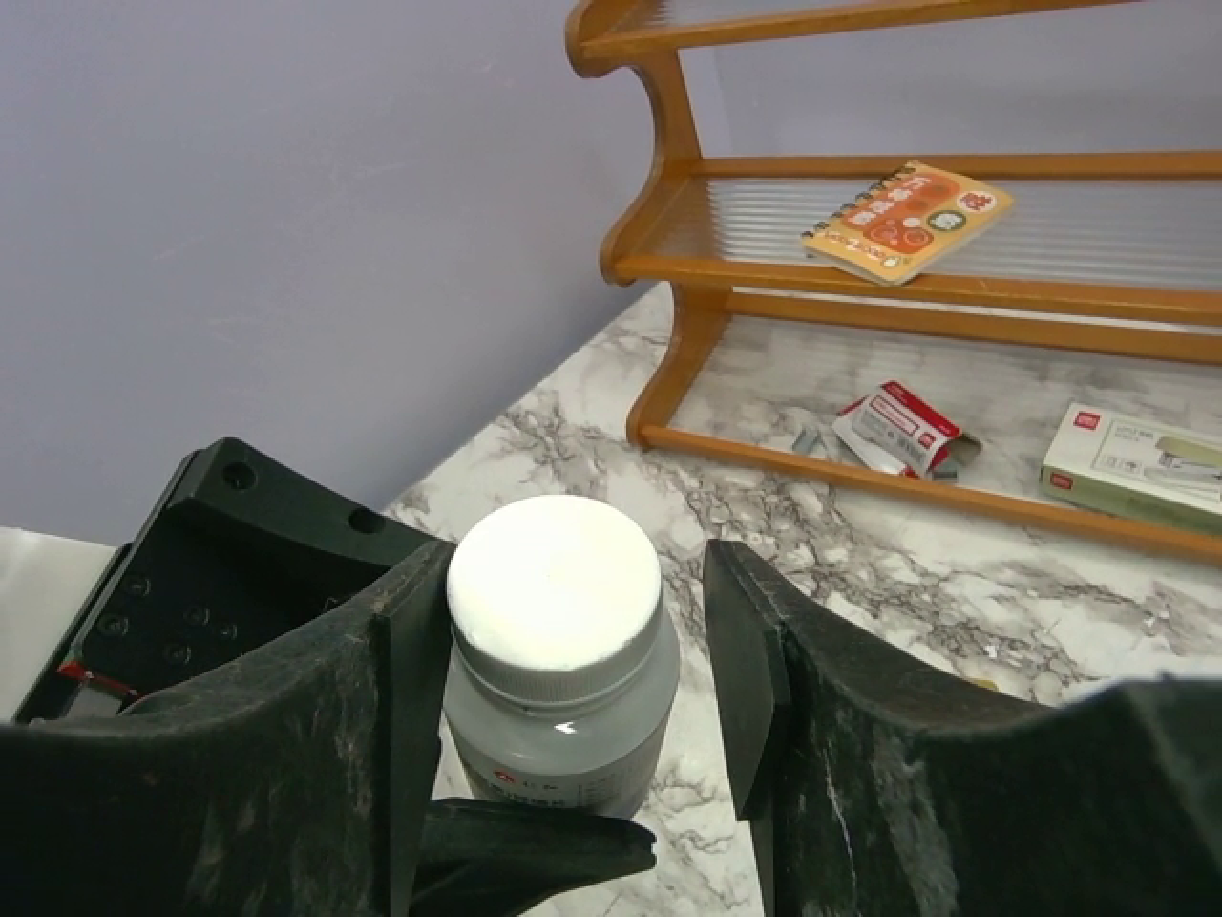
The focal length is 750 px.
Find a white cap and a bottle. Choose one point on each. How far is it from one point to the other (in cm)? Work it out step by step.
White cap: pixel (554, 583), depth ~ 13.3 cm
Bottle: pixel (562, 682), depth ~ 12.5 cm
Difference across the image ~ 1.5 cm
Depth difference = 13.3 - 12.5 = 0.8 cm
Distance = sqrt(difference across the image**2 + depth difference**2) = sqrt(1.5**2 + 0.8**2) = 1.7 cm
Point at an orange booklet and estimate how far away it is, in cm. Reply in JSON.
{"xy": [923, 211], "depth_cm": 45.3}
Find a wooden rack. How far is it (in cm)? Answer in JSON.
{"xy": [711, 228], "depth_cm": 53.6}
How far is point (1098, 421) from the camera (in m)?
0.47
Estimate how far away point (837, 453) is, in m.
0.56
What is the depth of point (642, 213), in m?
0.55
